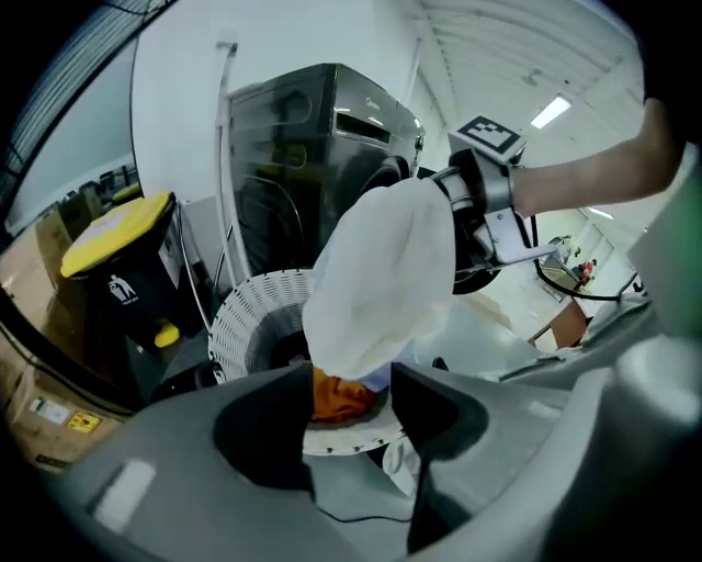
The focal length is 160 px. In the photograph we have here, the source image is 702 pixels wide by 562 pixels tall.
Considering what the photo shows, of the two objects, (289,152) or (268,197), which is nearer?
(289,152)

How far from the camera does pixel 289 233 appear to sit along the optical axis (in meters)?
0.43

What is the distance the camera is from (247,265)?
1.530 ft

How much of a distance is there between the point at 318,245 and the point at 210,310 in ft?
2.10

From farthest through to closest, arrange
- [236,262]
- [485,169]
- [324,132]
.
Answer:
[236,262]
[324,132]
[485,169]

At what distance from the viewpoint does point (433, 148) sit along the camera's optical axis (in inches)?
131.50

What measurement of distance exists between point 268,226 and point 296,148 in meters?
0.28

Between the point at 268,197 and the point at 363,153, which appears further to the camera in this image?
the point at 268,197

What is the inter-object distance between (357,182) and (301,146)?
0.488ft

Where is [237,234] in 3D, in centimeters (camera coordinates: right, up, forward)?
(-32.4, 13.8, 39.7)

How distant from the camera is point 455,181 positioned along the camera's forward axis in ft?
0.42

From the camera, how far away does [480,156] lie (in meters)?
0.10

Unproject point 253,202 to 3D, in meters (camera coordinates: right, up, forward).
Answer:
(-0.324, 0.265, 0.459)

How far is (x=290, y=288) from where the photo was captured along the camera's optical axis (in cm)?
44.2

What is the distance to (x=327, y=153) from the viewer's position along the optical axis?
0.25 metres

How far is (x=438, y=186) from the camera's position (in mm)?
133

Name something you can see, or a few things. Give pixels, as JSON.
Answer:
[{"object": "yellow-lidded bin", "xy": [115, 236]}]

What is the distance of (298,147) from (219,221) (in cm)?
31.6
